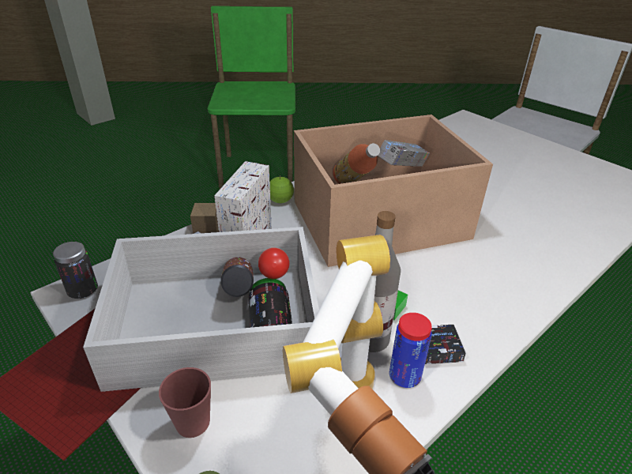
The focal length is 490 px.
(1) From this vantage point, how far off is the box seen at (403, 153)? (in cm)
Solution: 114.7 cm
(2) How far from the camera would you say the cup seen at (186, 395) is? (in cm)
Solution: 84.1 cm
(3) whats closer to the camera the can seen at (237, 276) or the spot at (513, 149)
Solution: The can seen at (237, 276)
